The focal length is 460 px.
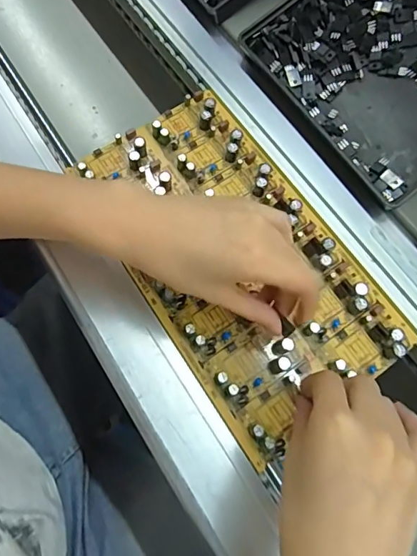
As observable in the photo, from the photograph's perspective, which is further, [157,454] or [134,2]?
[134,2]

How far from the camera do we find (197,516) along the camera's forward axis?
31.4 centimetres

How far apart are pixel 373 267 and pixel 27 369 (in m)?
0.371

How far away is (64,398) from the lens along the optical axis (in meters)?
0.548

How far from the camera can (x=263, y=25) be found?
0.375 m

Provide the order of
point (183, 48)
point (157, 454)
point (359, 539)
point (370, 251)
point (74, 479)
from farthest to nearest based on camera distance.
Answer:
point (74, 479), point (183, 48), point (370, 251), point (157, 454), point (359, 539)

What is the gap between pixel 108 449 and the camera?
52.6 centimetres

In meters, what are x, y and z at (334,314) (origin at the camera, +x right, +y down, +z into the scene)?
(0.092, 0.024, 0.358)

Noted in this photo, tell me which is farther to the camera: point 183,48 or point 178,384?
point 183,48

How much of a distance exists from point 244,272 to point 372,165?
18.1cm

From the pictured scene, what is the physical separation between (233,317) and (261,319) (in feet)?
0.200

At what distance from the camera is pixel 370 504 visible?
0.763 ft

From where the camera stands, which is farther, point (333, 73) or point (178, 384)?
point (333, 73)

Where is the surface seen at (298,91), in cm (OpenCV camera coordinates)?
(7.6, -15.8, 37.3)

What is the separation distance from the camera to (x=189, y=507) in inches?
12.35

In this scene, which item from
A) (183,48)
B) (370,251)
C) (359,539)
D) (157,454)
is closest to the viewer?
(359,539)

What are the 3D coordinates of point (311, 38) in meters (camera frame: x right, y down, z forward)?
(0.089, -0.206, 0.372)

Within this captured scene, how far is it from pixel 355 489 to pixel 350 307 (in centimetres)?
15.0

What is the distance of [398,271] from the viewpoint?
0.358 m

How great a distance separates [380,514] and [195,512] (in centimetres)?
12.4

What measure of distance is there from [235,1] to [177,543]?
0.496 metres

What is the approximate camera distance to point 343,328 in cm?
35.5

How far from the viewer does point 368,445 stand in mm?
238
